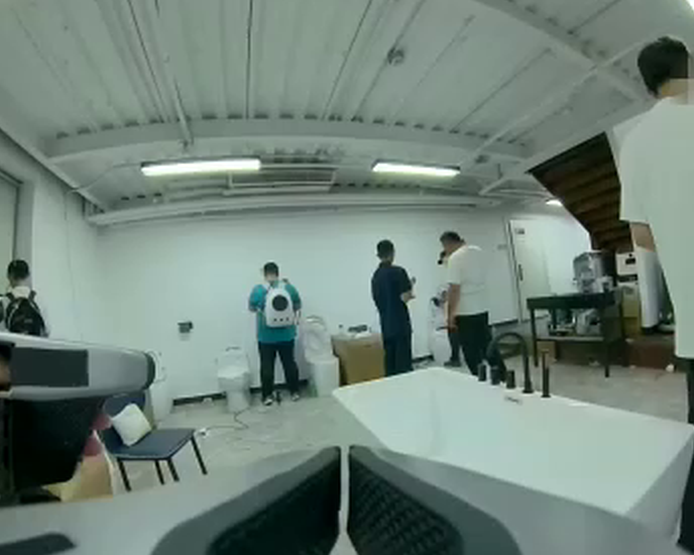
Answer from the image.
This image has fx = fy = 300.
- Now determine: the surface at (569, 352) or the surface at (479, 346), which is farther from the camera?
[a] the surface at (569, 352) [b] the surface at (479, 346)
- a
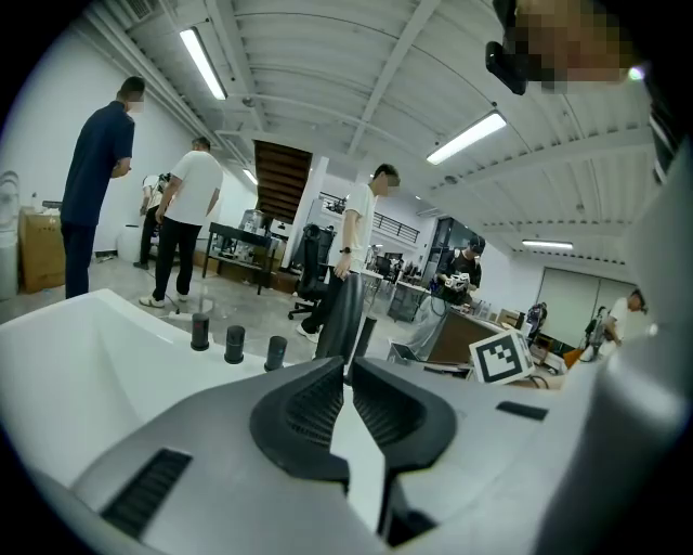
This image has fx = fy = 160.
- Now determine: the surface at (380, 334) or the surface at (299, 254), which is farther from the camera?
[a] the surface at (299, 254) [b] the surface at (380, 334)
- a
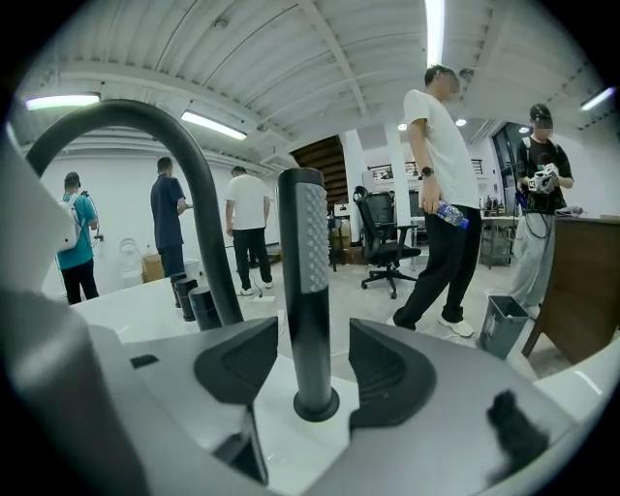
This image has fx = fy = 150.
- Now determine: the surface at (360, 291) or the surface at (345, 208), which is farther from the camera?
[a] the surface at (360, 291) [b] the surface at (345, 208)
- b
